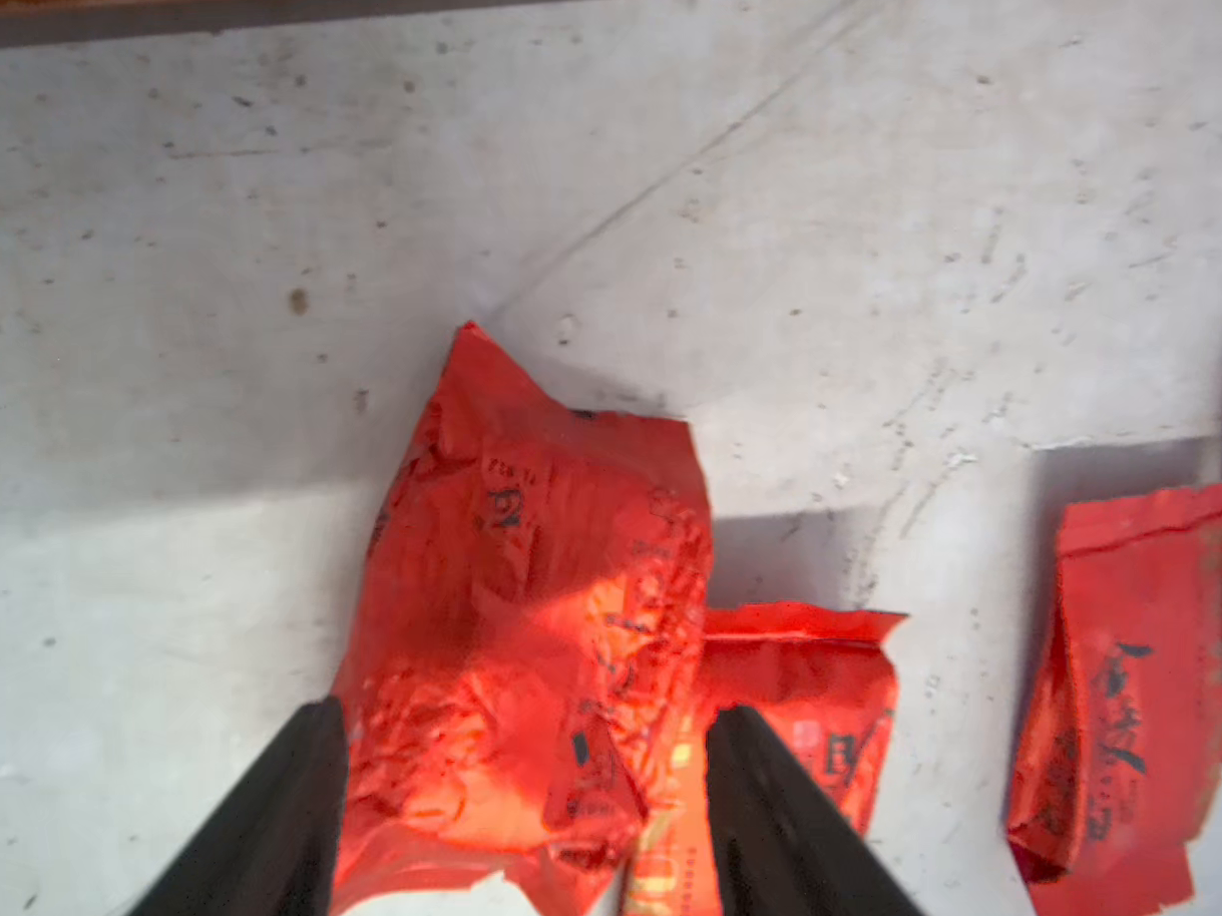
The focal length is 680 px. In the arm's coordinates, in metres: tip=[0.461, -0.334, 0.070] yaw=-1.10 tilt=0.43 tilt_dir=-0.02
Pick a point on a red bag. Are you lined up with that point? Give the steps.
Red bag: at (527, 634)
Spot straight below the gripper: (519, 696)
Error right in the image ≈ 0.001 m
Error up in the image ≈ 0.009 m
Image right, in the arm's axes = (cos(yaw), sin(yaw)) = (cos(-1.10), sin(-1.10)) = (0.454, -0.891)
Image up, in the arm's axes = (-sin(yaw), cos(yaw)) = (0.891, 0.454)
Move = error right · image right + error up · image up = 0.001 · (0.454, -0.891) + 0.009 · (0.891, 0.454) = (0.008, 0.003) m
Target = tip + move = (0.461, -0.334) + (0.008, 0.003) = (0.469, -0.331) m
Length of the move = √(0.008² + 0.003²) = 0.009 m
Lined up (within 0.02 m)? 0.009 < 0.02, so yes
